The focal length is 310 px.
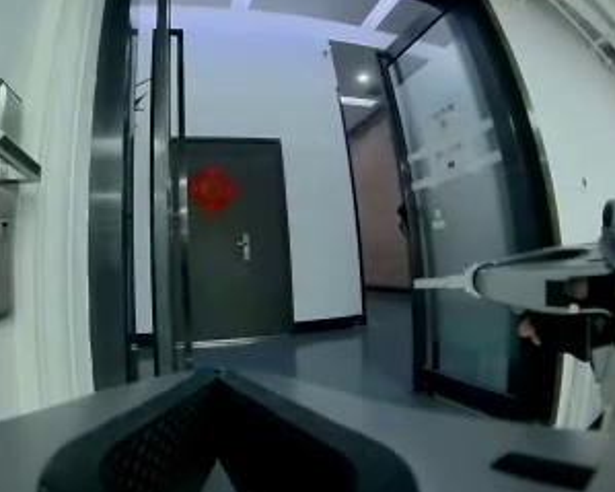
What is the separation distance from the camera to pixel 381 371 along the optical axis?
242.1cm

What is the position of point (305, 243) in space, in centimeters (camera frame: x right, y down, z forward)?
(-2.0, -2.2, 361.7)

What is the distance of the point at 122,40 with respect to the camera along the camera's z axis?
0.64 m

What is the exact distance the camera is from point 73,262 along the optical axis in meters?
0.41

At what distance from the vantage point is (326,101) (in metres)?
3.76

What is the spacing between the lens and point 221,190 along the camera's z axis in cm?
324.4

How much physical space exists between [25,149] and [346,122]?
13.329 ft

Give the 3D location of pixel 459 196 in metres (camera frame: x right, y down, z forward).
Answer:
(0.815, -0.245, 1.660)

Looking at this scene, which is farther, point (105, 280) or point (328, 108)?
point (328, 108)

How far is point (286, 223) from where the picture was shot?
3532 millimetres

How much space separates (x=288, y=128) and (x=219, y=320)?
234.7 cm

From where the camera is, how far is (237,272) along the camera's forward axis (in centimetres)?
330.9

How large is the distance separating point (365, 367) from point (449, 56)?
2.21 meters

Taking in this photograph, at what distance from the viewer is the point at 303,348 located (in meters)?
3.09

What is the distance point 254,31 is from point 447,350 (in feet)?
12.98

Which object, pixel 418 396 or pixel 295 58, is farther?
pixel 295 58

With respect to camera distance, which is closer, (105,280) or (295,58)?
(105,280)

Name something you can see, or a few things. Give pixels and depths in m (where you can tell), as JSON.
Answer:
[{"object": "open doorway", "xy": [105, 157], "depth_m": 0.607}, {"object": "thin key", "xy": [447, 283]}, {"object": "dark door", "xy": [231, 235], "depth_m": 3.287}, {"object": "metal handle", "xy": [1, 225], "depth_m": 0.256}]
